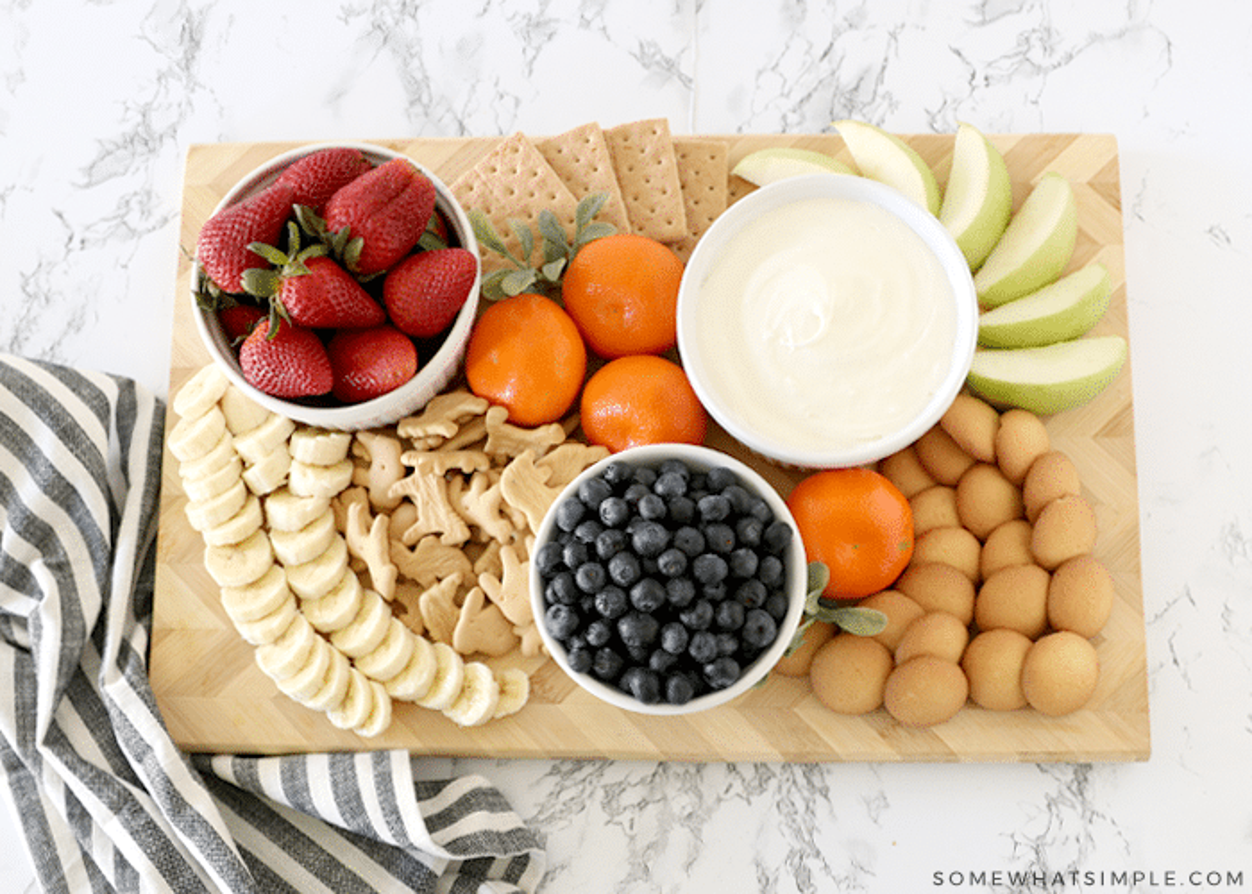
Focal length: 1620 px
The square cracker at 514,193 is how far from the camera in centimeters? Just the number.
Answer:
84
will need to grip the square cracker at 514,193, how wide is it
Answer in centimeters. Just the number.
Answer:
7
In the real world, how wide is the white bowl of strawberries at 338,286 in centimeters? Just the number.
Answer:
13
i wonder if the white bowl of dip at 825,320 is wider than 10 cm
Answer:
Yep
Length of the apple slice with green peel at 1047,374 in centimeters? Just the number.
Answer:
8
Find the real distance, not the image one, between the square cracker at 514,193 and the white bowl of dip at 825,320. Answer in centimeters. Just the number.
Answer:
19
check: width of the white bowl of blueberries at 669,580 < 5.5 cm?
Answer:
Nope
